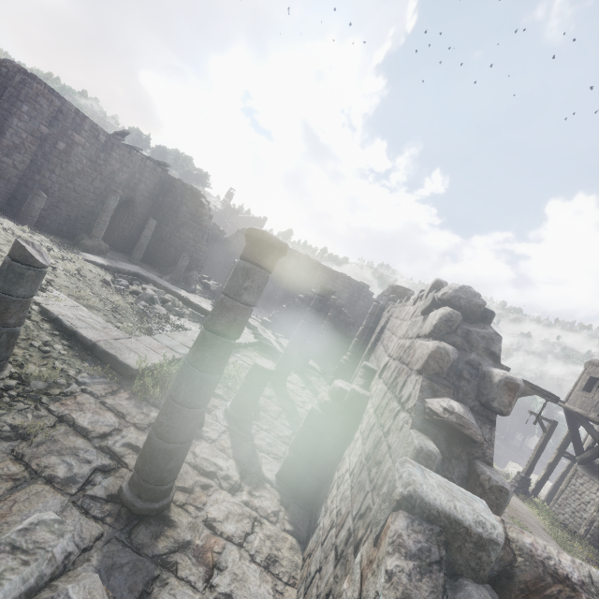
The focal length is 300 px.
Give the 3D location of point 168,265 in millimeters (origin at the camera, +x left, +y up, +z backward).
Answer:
(10167, 2641, -23156)

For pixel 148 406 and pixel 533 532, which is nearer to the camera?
pixel 148 406

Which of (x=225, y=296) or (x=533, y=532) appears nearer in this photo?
(x=225, y=296)

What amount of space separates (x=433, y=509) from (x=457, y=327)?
8.29ft

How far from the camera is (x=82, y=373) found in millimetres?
6086

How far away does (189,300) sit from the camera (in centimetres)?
1606

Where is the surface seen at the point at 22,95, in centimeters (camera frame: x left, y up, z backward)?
(1260, 928, -1365)

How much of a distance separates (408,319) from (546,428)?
18.1 m

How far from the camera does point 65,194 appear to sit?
57.0ft

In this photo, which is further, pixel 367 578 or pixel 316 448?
pixel 316 448

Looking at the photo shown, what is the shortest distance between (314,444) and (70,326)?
6174 mm

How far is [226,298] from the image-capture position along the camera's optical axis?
3895 mm

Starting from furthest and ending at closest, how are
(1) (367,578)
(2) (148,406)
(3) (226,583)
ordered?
(2) (148,406)
(3) (226,583)
(1) (367,578)

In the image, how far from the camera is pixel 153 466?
12.6ft

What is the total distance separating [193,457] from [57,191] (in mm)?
18753

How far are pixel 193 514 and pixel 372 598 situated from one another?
13.3 feet

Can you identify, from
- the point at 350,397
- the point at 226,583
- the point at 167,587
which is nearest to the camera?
the point at 167,587

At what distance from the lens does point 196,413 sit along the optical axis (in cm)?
394

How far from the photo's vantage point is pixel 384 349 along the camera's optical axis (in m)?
7.49

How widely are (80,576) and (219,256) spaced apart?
108 feet

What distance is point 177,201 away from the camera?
77.0 feet

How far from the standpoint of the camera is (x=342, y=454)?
17.6 feet

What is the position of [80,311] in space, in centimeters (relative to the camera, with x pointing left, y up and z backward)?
(589, -31, -803)
